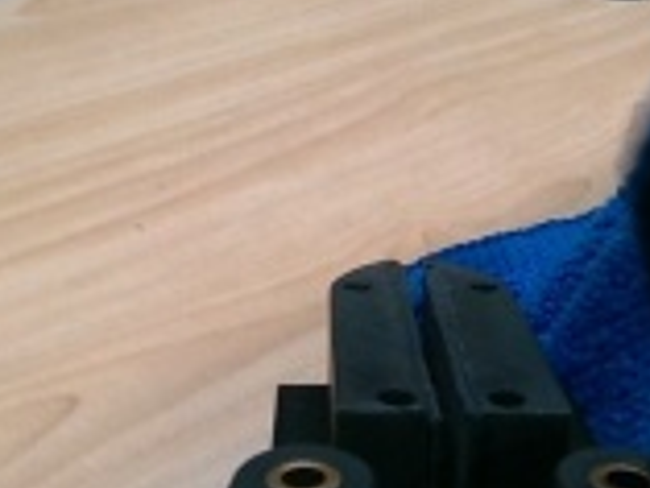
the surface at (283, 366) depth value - 21.4 centimeters
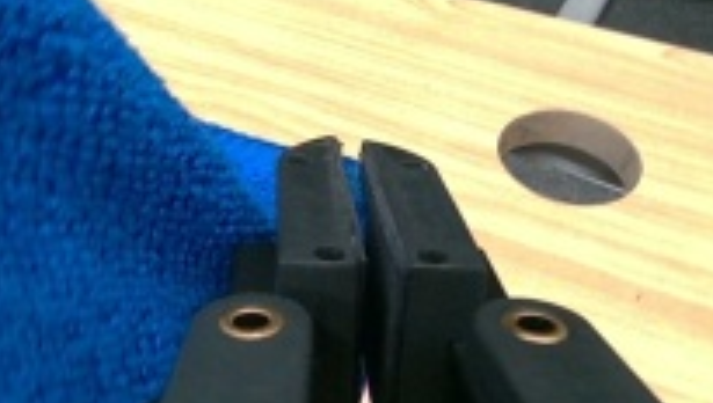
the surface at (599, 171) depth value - 28.3 centimeters
